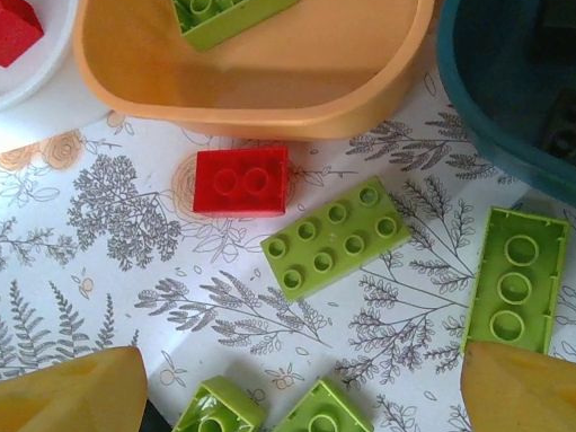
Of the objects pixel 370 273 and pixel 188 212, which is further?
pixel 188 212

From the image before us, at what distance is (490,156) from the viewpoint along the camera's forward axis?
17.7 centimetres

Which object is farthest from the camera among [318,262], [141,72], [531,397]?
[141,72]

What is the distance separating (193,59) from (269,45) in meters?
0.05

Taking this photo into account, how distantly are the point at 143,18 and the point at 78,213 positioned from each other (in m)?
0.12

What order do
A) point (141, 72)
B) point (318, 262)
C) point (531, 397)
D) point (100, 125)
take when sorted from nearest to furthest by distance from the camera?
point (531, 397) < point (318, 262) < point (141, 72) < point (100, 125)

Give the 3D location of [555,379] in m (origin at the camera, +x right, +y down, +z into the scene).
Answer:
(0.044, 0.027, 0.072)

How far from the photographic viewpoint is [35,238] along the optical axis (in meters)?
0.28

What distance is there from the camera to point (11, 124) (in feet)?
0.80

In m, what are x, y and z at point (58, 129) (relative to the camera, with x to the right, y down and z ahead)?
(-0.140, -0.053, 0.268)

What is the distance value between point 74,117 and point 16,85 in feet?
0.27

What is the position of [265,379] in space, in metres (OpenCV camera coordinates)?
(-0.011, 0.080, 0.219)

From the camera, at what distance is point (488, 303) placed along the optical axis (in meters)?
0.18

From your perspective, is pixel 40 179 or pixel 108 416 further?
pixel 40 179

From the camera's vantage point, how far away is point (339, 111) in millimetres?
159

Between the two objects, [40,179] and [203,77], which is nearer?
[203,77]

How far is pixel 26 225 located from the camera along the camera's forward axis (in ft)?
0.93

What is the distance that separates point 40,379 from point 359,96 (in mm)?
128

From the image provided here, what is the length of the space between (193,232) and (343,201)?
90 mm

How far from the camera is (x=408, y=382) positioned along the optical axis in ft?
0.65

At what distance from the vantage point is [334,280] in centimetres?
20.4

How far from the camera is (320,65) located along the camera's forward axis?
0.23 m

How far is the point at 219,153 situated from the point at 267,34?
7.9cm
